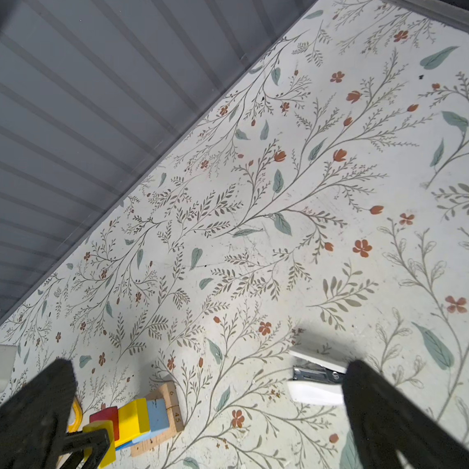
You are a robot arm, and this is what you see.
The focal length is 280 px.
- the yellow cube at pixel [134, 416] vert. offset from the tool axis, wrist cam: Down by 0.220 metres.
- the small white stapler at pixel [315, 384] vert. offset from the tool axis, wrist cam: Down by 0.140 metres.
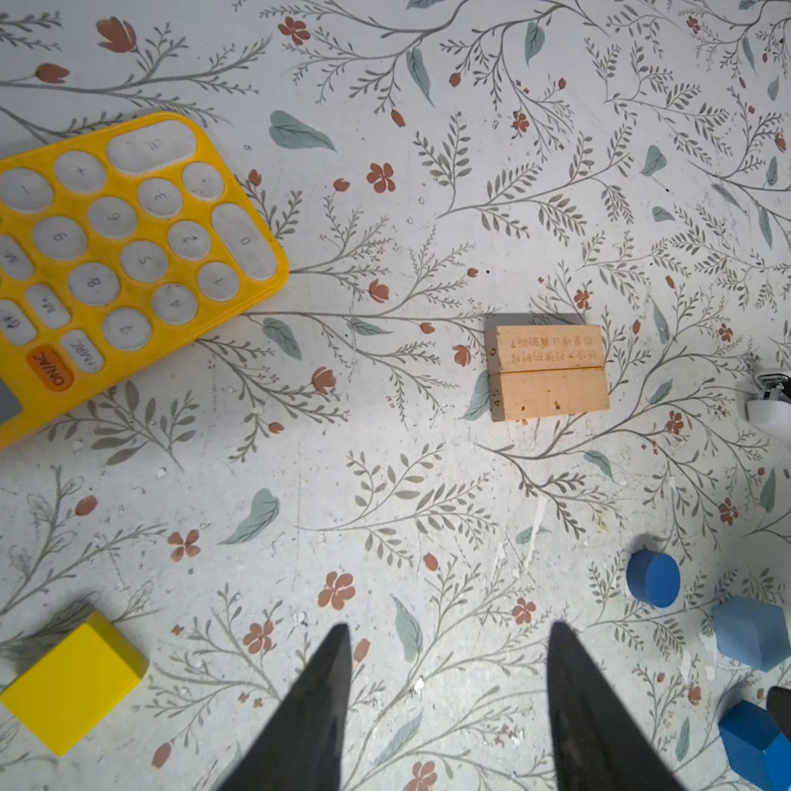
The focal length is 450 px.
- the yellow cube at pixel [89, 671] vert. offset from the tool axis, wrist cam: Down by 0.066 metres.
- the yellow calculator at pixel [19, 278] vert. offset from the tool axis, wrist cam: Up by 0.050 metres.
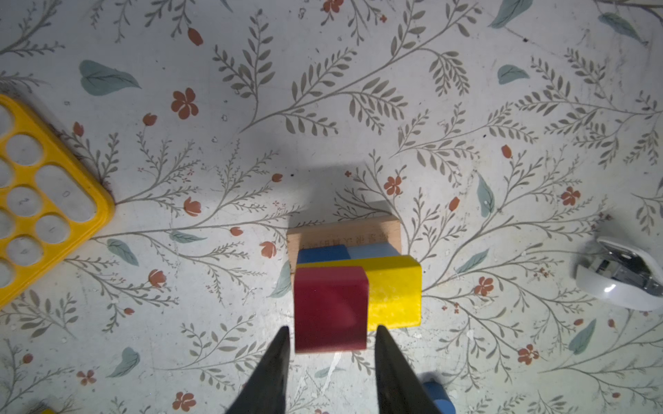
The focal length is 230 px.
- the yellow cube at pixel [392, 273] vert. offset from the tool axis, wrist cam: Up by 0.014 metres.
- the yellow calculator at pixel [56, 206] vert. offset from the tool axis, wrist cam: Up by 0.027 metres.
